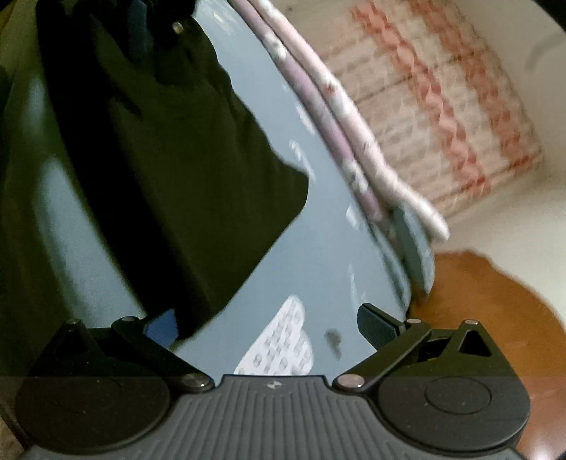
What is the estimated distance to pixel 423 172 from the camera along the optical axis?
2.236 metres

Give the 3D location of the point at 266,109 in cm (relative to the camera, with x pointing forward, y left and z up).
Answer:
(51.7, 1.7, 28.5)

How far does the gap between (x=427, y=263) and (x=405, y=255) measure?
0.379ft

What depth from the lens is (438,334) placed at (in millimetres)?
79

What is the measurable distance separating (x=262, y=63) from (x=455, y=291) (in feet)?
4.227

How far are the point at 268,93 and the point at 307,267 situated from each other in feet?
1.593

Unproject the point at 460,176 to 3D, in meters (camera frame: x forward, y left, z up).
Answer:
(2.066, -1.849, 0.639)

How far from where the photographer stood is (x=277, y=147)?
0.456 metres

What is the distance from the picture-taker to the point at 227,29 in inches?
23.72

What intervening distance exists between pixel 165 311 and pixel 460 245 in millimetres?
2365

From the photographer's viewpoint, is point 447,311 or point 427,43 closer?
point 447,311

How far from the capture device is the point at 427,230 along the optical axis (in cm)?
103.2

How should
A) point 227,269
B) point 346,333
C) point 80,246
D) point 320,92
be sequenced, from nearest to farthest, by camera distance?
point 80,246 → point 227,269 → point 346,333 → point 320,92

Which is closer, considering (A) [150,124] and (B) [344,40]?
(A) [150,124]

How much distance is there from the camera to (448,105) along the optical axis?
192.6 cm

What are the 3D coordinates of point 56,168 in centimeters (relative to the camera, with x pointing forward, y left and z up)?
(10.5, 12.4, 4.1)

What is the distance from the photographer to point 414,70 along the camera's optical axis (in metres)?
1.952

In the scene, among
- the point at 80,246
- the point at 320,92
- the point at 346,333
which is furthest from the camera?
the point at 320,92

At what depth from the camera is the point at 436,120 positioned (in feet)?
6.646

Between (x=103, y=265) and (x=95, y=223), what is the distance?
25mm

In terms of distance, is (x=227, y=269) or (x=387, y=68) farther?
(x=387, y=68)

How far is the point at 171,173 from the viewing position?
0.524ft
